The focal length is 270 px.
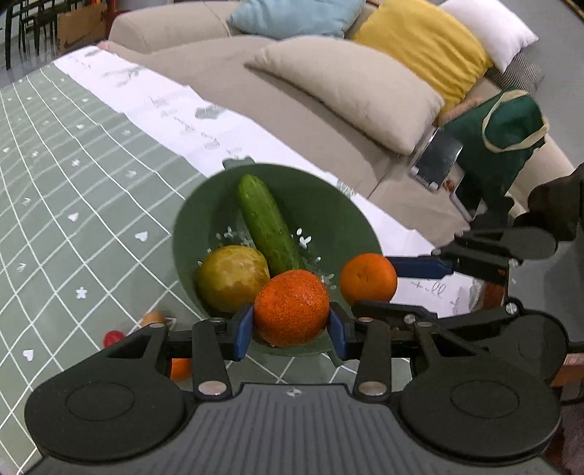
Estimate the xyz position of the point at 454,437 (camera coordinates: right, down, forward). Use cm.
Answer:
(3.3, 4.0, 3.8)

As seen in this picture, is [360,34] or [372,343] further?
[360,34]

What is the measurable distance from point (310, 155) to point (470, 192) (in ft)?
1.331

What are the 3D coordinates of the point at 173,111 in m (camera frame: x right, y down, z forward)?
(-0.212, -0.233, 0.407)

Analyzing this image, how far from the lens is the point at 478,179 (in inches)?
22.03

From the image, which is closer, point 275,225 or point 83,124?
point 275,225

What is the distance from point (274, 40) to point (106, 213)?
83.7 centimetres

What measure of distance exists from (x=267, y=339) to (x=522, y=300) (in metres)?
0.145

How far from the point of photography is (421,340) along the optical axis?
8.1cm

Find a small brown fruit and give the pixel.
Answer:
[152,318]

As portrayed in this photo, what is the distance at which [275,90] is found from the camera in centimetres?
52.9

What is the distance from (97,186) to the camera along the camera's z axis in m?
0.286

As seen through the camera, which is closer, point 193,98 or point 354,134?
point 193,98

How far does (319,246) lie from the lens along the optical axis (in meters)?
0.325

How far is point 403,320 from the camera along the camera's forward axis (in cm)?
14.6

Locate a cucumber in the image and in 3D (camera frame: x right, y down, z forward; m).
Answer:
(268, 223), at (-0.023, -0.019, 0.258)

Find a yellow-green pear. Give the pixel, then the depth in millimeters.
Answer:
[232, 278], 222 millimeters

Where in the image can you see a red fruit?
(111, 337)

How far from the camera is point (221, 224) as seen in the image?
294 millimetres

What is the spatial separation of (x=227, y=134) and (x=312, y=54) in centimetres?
31.3

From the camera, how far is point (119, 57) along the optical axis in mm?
487

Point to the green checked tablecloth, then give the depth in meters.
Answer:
[73, 183], 0.276 meters

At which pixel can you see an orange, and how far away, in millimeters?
[181,368], 193 millimeters
